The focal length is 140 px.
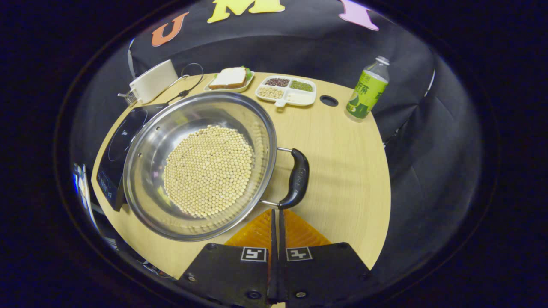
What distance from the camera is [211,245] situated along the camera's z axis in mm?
64

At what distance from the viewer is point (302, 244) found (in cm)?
7.9

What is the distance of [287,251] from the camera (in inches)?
2.56

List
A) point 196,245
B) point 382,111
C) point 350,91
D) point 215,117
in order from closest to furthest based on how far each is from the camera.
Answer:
1. point 196,245
2. point 215,117
3. point 350,91
4. point 382,111

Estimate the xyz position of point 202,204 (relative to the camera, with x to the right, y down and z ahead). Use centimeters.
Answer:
(-11.7, 8.5, 18.7)

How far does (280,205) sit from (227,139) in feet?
0.57

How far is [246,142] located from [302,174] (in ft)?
0.44

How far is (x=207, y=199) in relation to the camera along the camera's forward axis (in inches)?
7.59

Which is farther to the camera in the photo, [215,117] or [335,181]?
[215,117]

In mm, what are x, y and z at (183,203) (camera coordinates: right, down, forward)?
(-157, 88, 185)

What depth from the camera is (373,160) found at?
240mm

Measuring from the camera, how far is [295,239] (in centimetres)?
8.6

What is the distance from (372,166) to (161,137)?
0.44 m

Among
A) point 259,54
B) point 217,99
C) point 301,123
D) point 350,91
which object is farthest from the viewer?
point 259,54

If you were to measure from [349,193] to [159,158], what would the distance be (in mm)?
369

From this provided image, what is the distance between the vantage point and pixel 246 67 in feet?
1.67

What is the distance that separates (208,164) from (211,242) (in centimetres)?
15.0

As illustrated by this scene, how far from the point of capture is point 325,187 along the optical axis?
212 millimetres

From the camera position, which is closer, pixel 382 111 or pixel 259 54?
pixel 259 54

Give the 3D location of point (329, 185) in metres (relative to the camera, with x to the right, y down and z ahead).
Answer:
(0.091, 0.052, 0.214)

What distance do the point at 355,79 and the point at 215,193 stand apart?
2.328 feet

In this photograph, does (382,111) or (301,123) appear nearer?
(301,123)

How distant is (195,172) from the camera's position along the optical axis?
217mm
